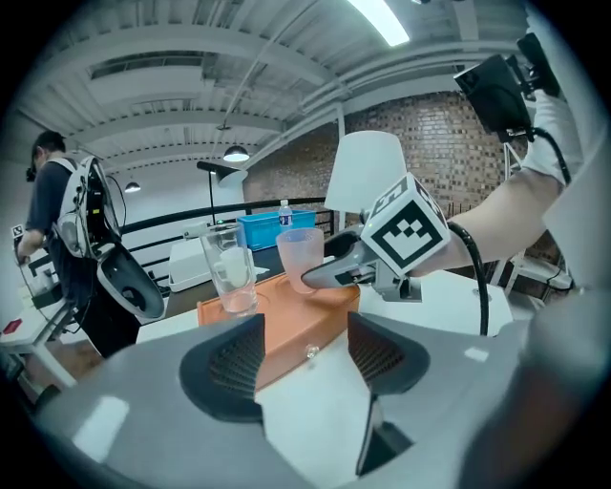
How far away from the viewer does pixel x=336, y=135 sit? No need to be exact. It's about 2.19 metres away.
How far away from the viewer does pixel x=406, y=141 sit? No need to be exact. It's about 1.41 metres away.
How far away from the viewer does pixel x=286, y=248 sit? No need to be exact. It's about 0.21 metres away.
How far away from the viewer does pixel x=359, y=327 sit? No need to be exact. It's about 0.08 metres away.
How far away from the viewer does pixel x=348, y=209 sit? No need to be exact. It's about 0.27 metres away.
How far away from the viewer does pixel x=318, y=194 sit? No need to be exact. It's about 2.85 metres away.
